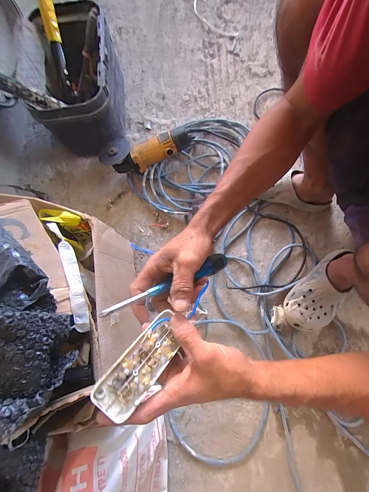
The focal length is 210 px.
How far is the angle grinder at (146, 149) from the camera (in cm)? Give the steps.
Edge pixels: (115, 170), (188, 134)
Actual size ~ 24.5 cm
Apparent size = sqrt((188 - 115)**2 + (170 - 134)**2) = 81 px
Distance from the camera = focal length * actual size / apparent size = 210 * 24.5 / 81 = 63.5 cm
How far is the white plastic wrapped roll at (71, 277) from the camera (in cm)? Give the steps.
Edge pixels: (55, 223), (85, 333)
Actual size ~ 19.8 cm
Apparent size = sqrt((85 - 55)**2 + (333 - 223)**2) = 114 px
Distance from the camera = focal length * actual size / apparent size = 210 * 19.8 / 114 = 36.5 cm
